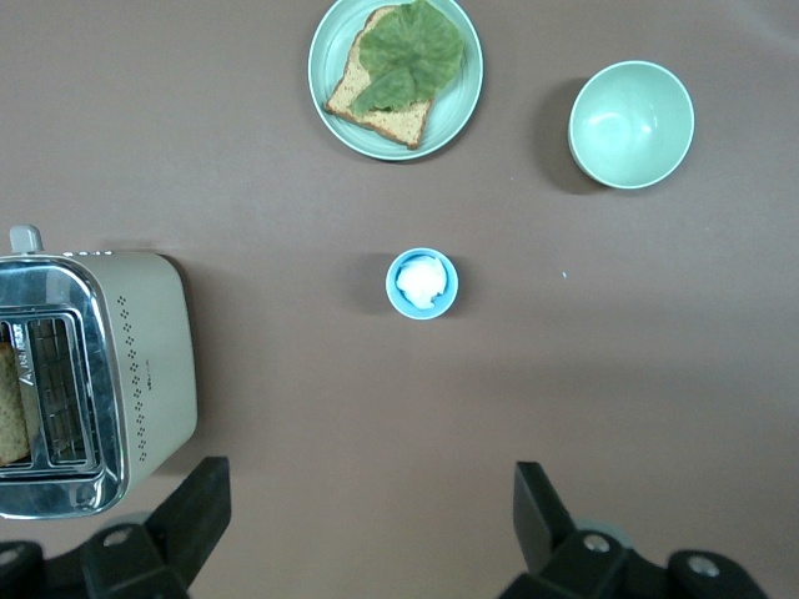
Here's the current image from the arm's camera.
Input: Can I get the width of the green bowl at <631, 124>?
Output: 0.134 m, roughly.
